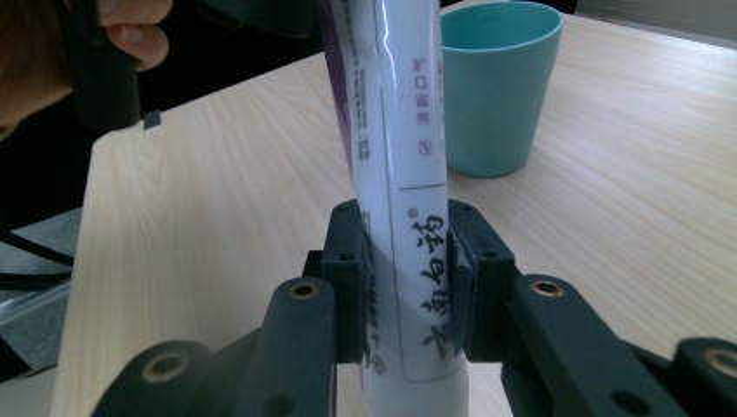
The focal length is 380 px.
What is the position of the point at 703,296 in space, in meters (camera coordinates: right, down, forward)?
(0.171, 0.045, 0.191)

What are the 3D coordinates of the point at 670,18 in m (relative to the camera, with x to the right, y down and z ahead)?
(0.933, -0.586, 1.159)

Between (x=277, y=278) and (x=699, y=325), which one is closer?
(x=699, y=325)

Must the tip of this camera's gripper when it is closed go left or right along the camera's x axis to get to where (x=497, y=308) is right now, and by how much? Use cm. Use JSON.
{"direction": "right", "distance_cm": 1.7}

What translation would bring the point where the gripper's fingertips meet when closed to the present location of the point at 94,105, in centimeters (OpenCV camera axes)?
(-13.1, -5.3, 5.6)

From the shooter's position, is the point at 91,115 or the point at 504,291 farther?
the point at 91,115

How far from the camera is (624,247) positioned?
22.0 cm

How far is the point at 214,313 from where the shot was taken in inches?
9.39

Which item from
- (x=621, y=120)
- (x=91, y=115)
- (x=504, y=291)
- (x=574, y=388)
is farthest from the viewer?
(x=621, y=120)

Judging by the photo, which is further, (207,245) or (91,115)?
(207,245)

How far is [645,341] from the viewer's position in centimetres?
18.1

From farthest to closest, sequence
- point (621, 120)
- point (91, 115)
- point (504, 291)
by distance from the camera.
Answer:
point (621, 120) → point (91, 115) → point (504, 291)

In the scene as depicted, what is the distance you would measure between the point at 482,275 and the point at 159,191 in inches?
14.34

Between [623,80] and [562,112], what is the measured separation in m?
0.078

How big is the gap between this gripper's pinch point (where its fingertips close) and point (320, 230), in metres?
0.169

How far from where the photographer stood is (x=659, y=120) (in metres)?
0.296

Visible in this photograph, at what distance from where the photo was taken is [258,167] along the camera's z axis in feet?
1.166

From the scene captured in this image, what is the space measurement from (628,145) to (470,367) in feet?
0.706

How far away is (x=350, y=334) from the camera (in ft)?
0.239

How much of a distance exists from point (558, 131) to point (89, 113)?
0.317 meters

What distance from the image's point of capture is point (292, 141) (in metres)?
0.378

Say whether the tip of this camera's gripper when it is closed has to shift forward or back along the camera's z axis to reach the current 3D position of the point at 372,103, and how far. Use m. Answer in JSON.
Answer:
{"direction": "back", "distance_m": 0.036}

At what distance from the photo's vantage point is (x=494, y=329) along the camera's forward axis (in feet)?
0.250

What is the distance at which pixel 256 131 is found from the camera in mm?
412

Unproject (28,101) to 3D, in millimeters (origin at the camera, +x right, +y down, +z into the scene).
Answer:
(-154, -48, 170)

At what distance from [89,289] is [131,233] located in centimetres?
5.7
